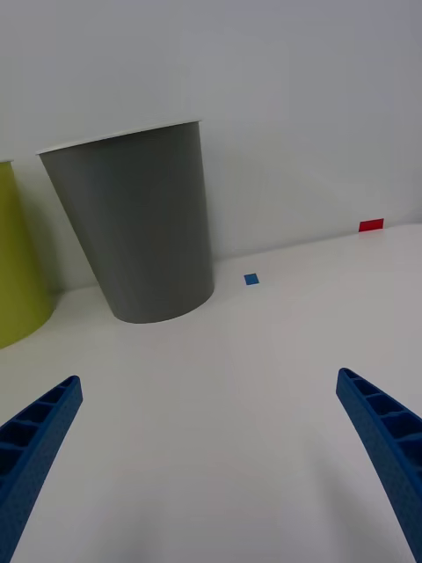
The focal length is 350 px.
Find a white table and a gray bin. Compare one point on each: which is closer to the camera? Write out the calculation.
White table: pixel (264, 369), depth ≈ 32.9 cm
Gray bin: pixel (145, 229), depth ≈ 39.3 cm
Comparison: 32.9 < 39.3
Closer: white table
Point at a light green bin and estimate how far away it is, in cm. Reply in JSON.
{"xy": [18, 264], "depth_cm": 46.1}
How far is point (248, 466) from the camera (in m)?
0.24
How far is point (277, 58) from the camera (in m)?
0.49
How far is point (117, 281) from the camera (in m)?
0.43
